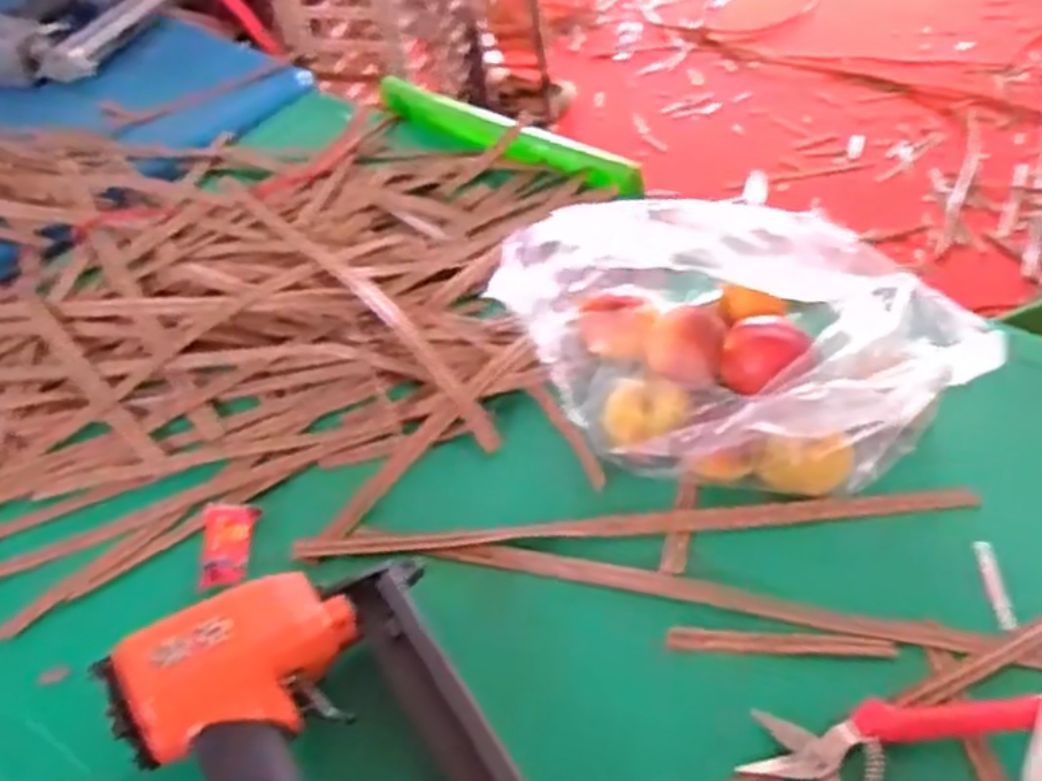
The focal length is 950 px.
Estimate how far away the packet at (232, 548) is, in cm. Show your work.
Edges: (225, 503), (217, 591)
Actual size ≈ 5.2 cm
Size in the image = √((225 − 217)² + (591 − 503)²) = 88 px
Distance = focal length × actual size ÷ size in the image = 950 × 5.2 ÷ 88 = 56.1 cm
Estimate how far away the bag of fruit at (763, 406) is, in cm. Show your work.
Edges: (489, 282), (1002, 364)
Actual size ≈ 31.3 cm
Size in the image = √((1002 − 489)² + (364 − 282)²) = 520 px
Distance = focal length × actual size ÷ size in the image = 950 × 31.3 ÷ 520 = 57.2 cm
